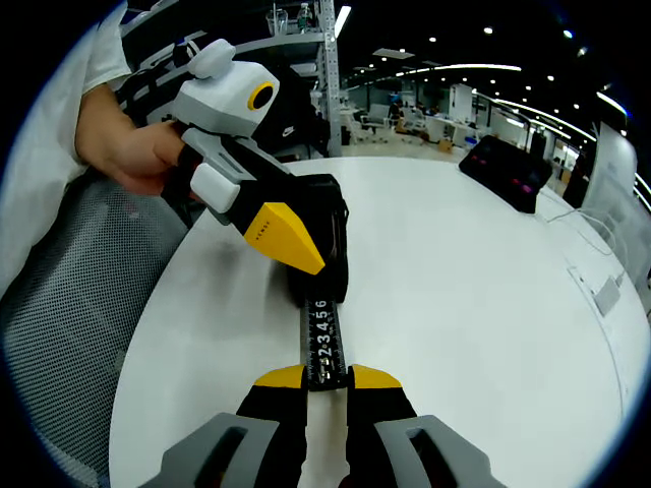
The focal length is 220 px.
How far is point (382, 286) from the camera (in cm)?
18.9
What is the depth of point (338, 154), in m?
0.933
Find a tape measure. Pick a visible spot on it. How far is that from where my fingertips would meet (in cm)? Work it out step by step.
Where the fingertips would meet: pixel (334, 356), depth: about 12.5 cm
Tape measure: pixel (323, 346), depth: about 12.1 cm
Ahead = object depth - fingertip depth = 12.1 - 12.5 = -0.4 cm
Right of the fingertips: about -0.6 cm
Down from the fingertips: about -0.9 cm
Straight-line distance = sqrt(ahead^2 + right^2 + down^2) = sqrt((-0.4)^2 + (-0.6)^2 + (-0.9)^2) = 1.2 cm
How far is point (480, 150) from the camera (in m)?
0.390
